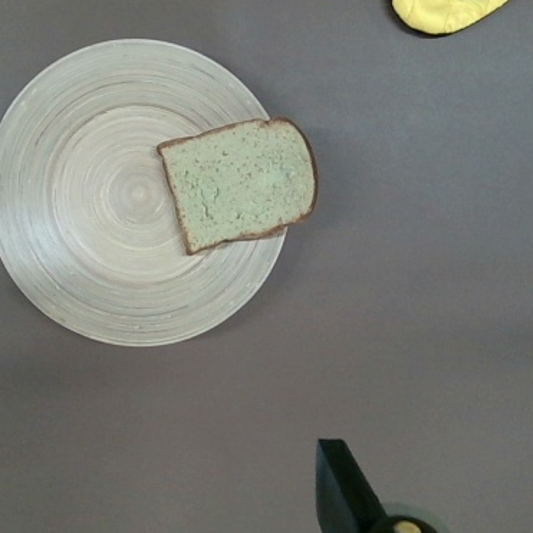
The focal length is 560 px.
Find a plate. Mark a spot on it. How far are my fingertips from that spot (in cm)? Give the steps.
Where the fingertips would meet: pixel (155, 452), depth ≈ 16.4 cm
Plate: pixel (81, 213), depth ≈ 58.2 cm
Ahead = object depth - fingertip depth = 58.2 - 16.4 = 41.8 cm
Right of the fingertips ≈ -10.3 cm
Down from the fingertips ≈ -9.2 cm
Total distance = sqrt(ahead^2 + right^2 + down^2) = sqrt(41.8^2 + (-10.3)^2 + (-9.2)^2) = 44.0 cm
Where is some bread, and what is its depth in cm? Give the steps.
Location: (240, 178)
Edge pixels: (175, 199), (314, 163)
Size in pixels = sqrt((314 - 175)^2 + (199 - 163)^2) = 144 px
Real size ≈ 14.0 cm
Distance from the camera = focal length * real size / size in pixels = 560 * 14.0 / 144 = 54.4 cm
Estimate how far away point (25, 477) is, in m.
0.63
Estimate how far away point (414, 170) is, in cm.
57.1
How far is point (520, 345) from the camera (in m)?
0.59
